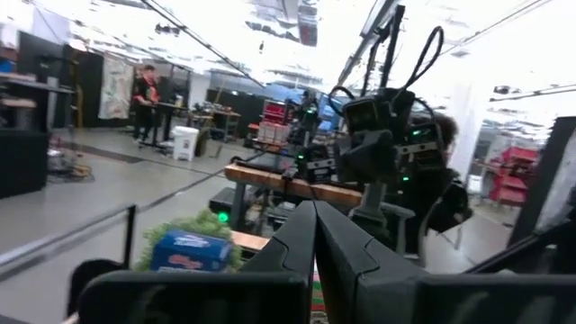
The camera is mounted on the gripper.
- 0.07 metres — is point [157, 278] closer than that to the camera? Reply YES or NO.
- YES.
- What's the distance to point [539, 108] from the camera position?
- 4.05 metres.
- Is the gap between the camera and point [175, 78] smaller than 3 metres? Reply YES or NO.
- NO.
- Please report the distance between the lens and point [346, 229].
- 0.08 metres.
- What distance separates point [492, 65] from the camera?
- 4.00 metres.
- Which of these is closer to the viewer: point [292, 23] or point [123, 134]?
- Point [292, 23].
